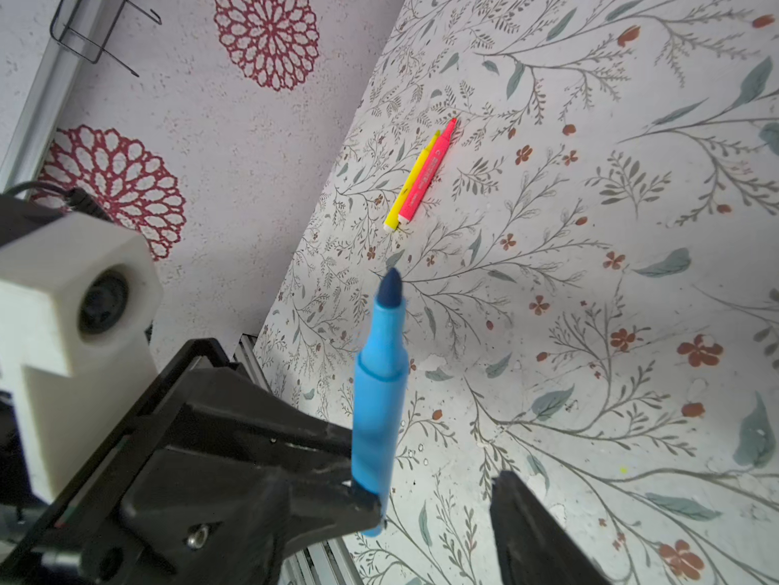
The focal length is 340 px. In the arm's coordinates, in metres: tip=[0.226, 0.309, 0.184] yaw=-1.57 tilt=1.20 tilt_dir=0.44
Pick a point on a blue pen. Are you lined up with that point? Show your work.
Blue pen: at (382, 360)
Spot straight below the gripper: (604, 498)
Offset right in the picture ≈ 0.020 m (as if seen from straight overhead; perspective puts the point's pixel left of the landing spot)
Offset up in the picture ≈ 0.025 m
Picture right, in the arm's axes = (cos(yaw), sin(yaw)) = (cos(-1.57), sin(-1.57)) = (0.001, -1.000)
Picture up, in the arm's axes = (-sin(yaw), cos(yaw)) = (1.000, 0.001)
Move = offset right × picture right + offset up × picture up = 0.020 × (0.001, -1.000) + 0.025 × (1.000, 0.001) = (0.025, -0.020) m
Goal = tip + move = (0.226, 0.309) + (0.025, -0.020) = (0.251, 0.289) m
Length of the move = √(0.025² + (-0.020)²) = 0.032 m
Lined up (within 0.02 m)? 0.032 ≥ 0.02, so no
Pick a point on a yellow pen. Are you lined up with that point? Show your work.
Yellow pen: at (422, 157)
Spot straight below the gripper: (604, 498)
Offset right in the picture ≈ -0.086 m
Offset up in the picture ≈ 0.326 m
Picture right, in the arm's axes = (cos(yaw), sin(yaw)) = (cos(-1.57), sin(-1.57)) = (0.001, -1.000)
Picture up, in the arm's axes = (-sin(yaw), cos(yaw)) = (1.000, 0.001)
Move = offset right × picture right + offset up × picture up = -0.086 × (0.001, -1.000) + 0.326 × (1.000, 0.001) = (0.326, 0.086) m
Goal = tip + move = (0.226, 0.309) + (0.326, 0.086) = (0.552, 0.395) m
Length of the move = √(0.326² + 0.086²) = 0.337 m
Lined up (within 0.02 m)? 0.337 ≥ 0.02, so no
